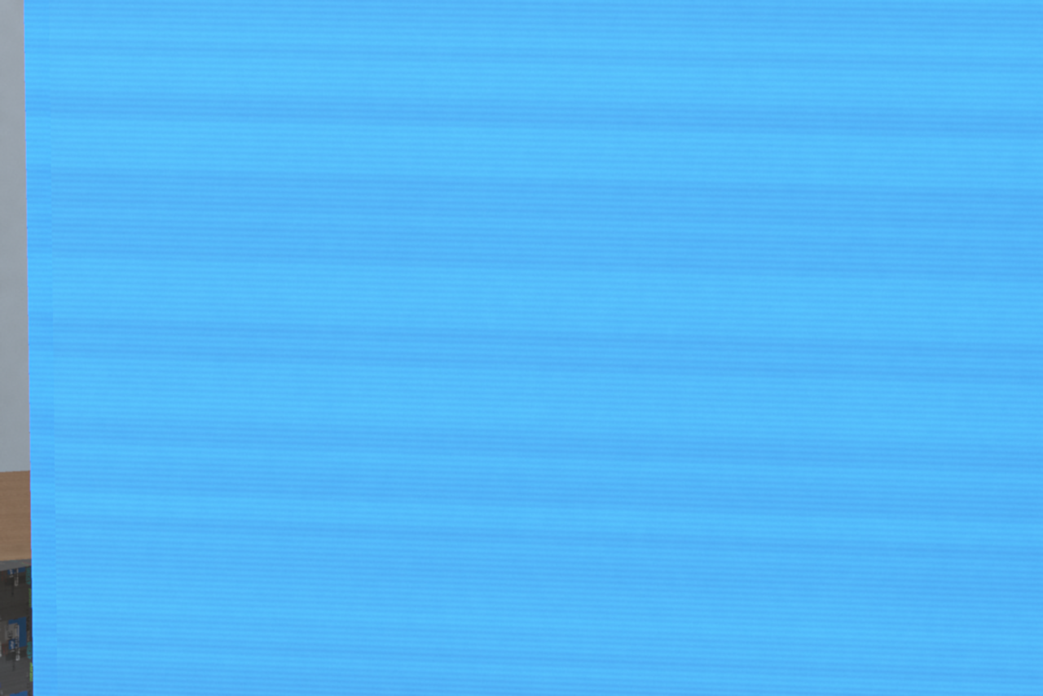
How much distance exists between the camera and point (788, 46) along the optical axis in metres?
0.197

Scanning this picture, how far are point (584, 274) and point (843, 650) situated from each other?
0.142ft

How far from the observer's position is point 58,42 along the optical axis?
20.1 cm

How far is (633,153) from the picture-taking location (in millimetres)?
199

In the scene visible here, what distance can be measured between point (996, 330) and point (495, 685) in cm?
5.8

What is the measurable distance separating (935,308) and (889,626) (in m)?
0.030

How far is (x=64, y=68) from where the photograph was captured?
0.202 meters

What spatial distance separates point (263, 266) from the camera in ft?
0.666

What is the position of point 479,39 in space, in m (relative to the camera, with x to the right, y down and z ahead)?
(-0.004, -0.028, 0.199)

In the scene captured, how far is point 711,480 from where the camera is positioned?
0.666ft

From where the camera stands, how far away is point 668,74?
19.8cm

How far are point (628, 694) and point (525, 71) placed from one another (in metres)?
0.060

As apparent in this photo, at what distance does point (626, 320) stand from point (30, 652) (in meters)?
1.805

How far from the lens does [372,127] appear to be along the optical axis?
0.201 metres

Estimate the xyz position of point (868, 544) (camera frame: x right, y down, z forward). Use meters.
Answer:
(0.032, 0.018, 0.203)

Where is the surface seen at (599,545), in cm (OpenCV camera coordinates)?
(0.7, 1.9, 20.5)

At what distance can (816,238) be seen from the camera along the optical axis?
0.199 metres

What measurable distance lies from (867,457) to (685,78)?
3.9cm
